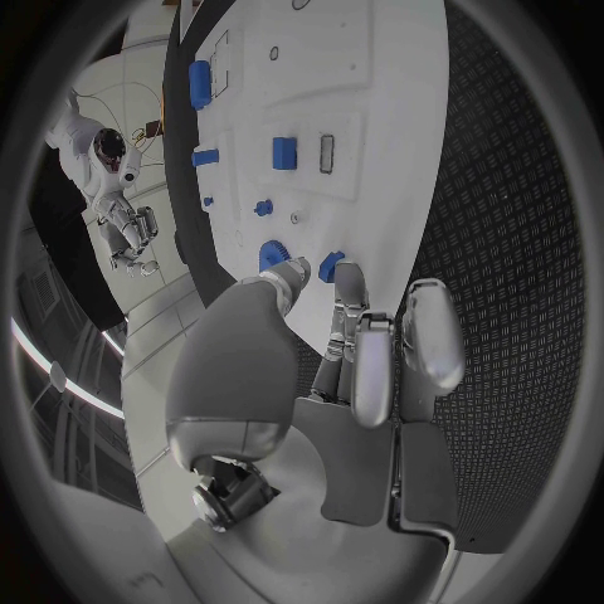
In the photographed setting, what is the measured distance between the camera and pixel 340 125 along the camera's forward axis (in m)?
0.094

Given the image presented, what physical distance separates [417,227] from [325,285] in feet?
0.320

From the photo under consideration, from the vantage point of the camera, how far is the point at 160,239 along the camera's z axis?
1.426 m

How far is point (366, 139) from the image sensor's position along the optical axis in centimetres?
9.3

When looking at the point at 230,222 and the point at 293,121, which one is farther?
the point at 230,222

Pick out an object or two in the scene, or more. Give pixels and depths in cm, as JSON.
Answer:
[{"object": "small blue peg", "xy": [330, 266], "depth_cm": 13.9}]

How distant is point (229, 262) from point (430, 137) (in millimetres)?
349

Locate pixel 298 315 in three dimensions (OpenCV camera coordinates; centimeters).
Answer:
(-0.8, 1.4, 22.4)

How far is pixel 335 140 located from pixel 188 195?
54.5 cm

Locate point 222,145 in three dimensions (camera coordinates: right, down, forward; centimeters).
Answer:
(-11.3, -17.1, 17.9)

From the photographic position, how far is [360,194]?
114 mm

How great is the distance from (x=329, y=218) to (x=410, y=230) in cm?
6.8

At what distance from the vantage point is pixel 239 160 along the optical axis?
0.184 meters

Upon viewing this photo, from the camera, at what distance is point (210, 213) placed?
1.000 ft

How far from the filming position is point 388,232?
0.368ft

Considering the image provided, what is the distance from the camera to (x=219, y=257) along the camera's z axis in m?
0.359

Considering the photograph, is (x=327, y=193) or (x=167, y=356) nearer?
(x=327, y=193)

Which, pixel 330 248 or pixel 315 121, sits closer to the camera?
pixel 315 121
